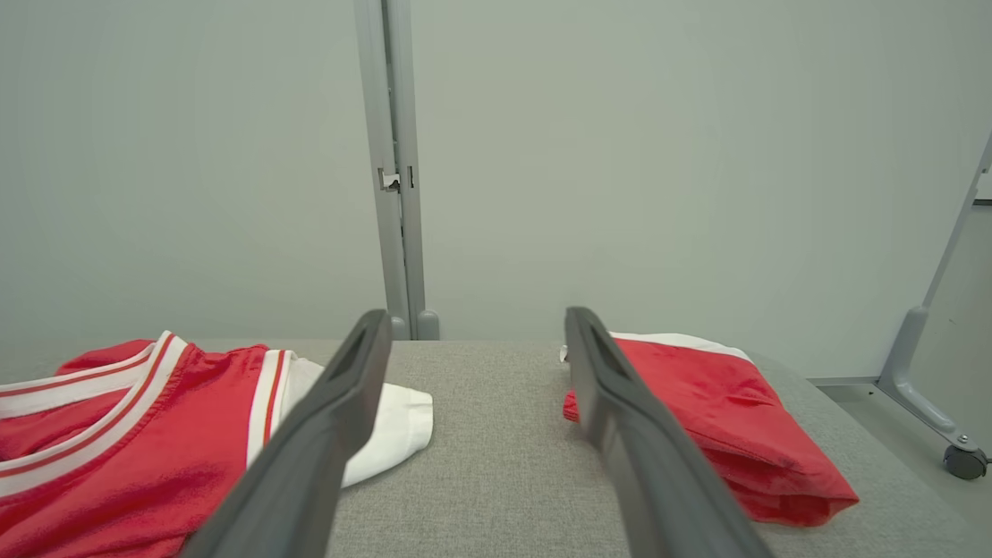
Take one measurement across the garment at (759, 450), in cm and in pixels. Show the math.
Physical size ≈ 15.6 cm
Opposite edges: (669, 335), (817, 524)
Size in pixels = √((817 - 669)² + (524 - 335)²) = 240 px
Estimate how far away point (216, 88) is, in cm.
63.0
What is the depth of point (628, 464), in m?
0.07
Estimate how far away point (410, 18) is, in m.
0.60
